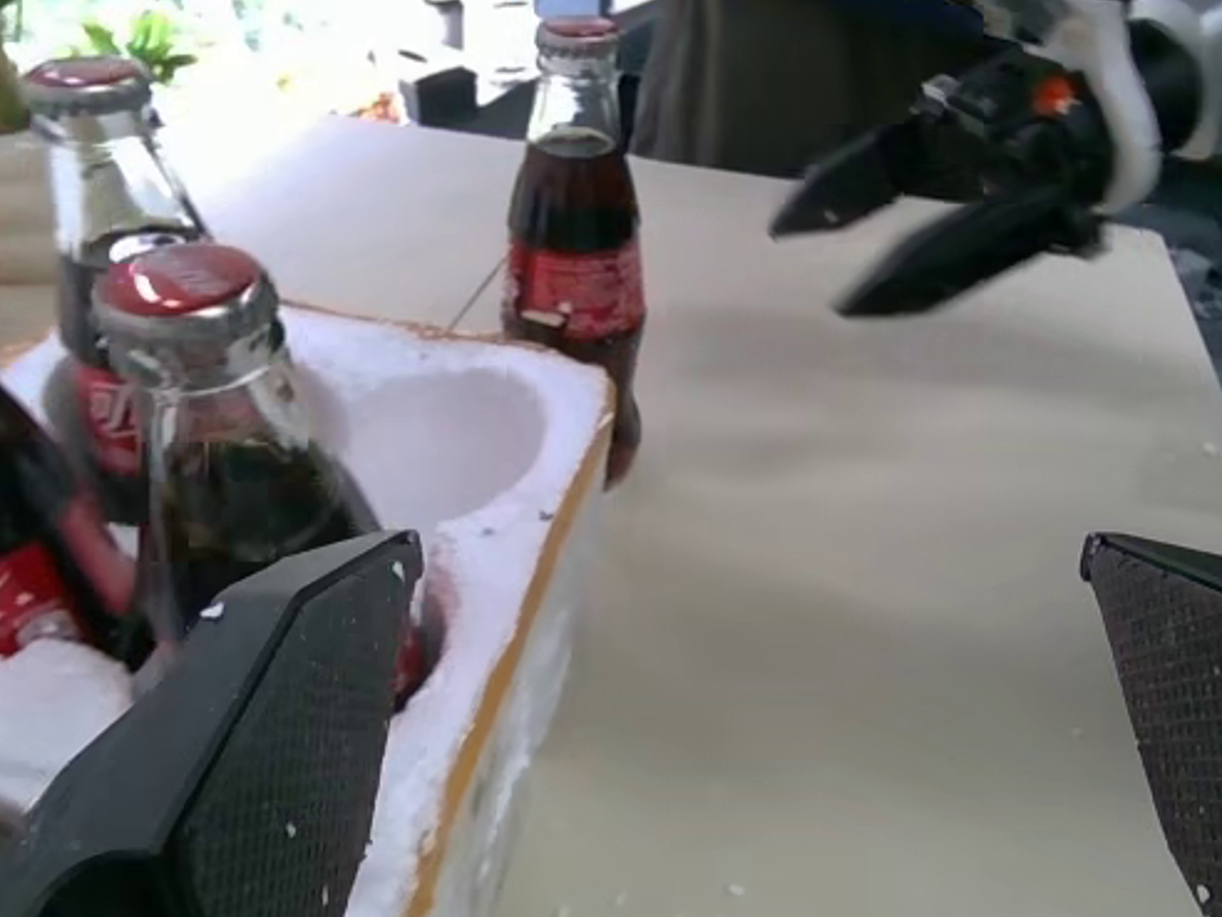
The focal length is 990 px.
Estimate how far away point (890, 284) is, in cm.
32.0
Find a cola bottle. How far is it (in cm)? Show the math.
Pixel: (574, 282)
Endpoints: (510, 252), (637, 252)
Apparent span = 637 - 510 = 127 px
Actual span ≈ 4.4 cm
Depth = focal length × actual span / apparent span = 990 × 4.4 / 127 = 34.3 cm
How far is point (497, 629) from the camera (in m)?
0.215
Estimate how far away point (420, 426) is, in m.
0.287
